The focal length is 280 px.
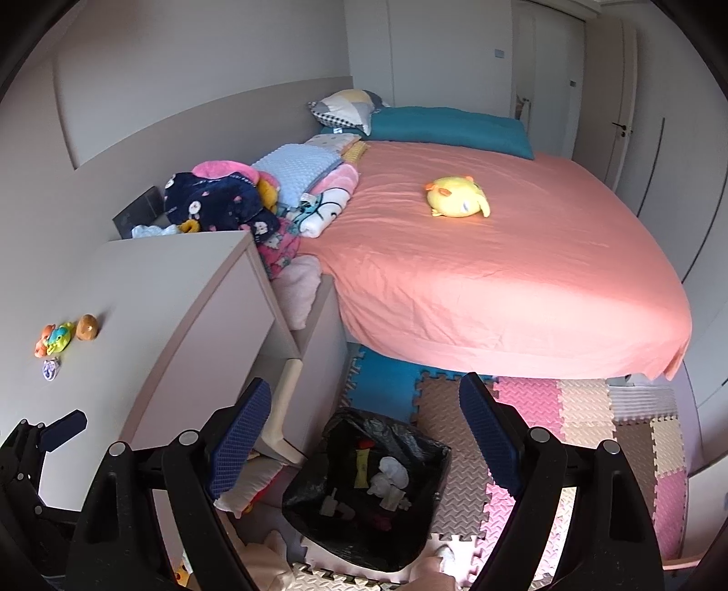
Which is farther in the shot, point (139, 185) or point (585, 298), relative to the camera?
point (585, 298)

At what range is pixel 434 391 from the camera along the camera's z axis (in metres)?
0.949

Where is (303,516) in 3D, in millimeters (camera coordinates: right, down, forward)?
(-148, 509, 527)

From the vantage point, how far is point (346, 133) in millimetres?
1430

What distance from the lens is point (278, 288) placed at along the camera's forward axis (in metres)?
0.663

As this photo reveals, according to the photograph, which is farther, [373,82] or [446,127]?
[373,82]

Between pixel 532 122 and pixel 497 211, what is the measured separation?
3.392 metres

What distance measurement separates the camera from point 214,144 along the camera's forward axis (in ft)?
2.524

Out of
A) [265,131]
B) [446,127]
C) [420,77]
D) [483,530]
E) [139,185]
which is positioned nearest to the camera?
[139,185]

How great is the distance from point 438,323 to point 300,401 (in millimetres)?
443

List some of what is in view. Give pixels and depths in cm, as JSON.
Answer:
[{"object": "foam puzzle mat", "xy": [569, 437], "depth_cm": 73.4}, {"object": "bed", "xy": [501, 273], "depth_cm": 68.7}, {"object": "yellow plush", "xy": [457, 197], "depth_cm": 81.0}, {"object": "teal pillow", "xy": [451, 127], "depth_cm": 141.7}]

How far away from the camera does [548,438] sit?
2.65 inches

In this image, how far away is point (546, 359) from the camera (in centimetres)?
79.4

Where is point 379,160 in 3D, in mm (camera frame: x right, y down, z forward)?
(75, -738, 1279)

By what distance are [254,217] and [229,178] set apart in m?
0.121

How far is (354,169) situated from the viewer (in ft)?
3.400

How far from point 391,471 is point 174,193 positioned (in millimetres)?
993

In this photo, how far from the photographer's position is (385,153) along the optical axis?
1.358m
